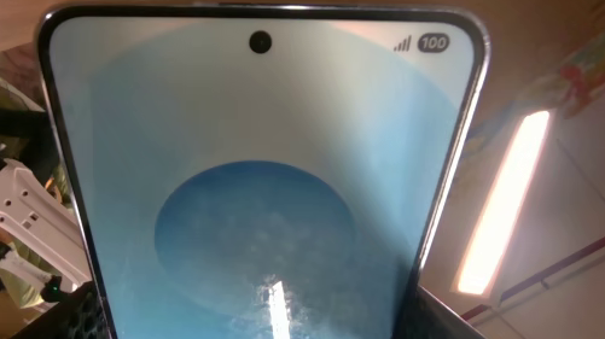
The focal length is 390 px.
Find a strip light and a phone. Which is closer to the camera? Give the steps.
Strip light: at (494, 231), depth ≈ 181.6 cm
Phone: at (260, 122), depth ≈ 7.1 cm
Compare the depths: 7.1 < 181.6
Answer: phone
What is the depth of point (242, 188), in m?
0.077
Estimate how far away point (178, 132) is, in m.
0.072
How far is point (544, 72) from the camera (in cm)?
81.8
